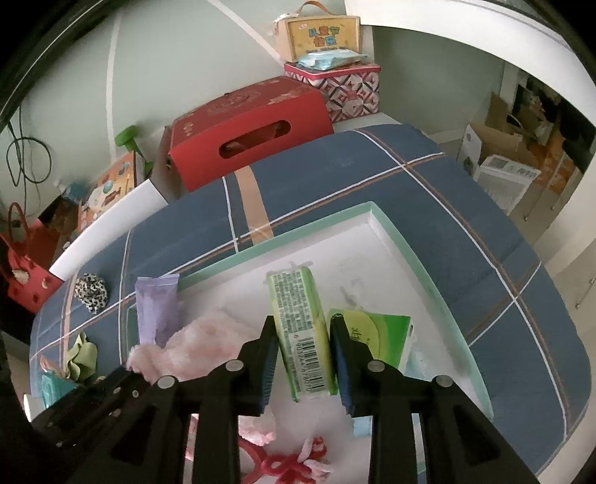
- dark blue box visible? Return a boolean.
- False
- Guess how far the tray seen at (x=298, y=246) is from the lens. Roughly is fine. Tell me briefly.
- 9 inches, roughly.
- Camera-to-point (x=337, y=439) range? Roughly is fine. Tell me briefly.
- About 6 inches.
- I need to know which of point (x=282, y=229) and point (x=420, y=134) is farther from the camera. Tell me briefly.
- Probably point (x=420, y=134).
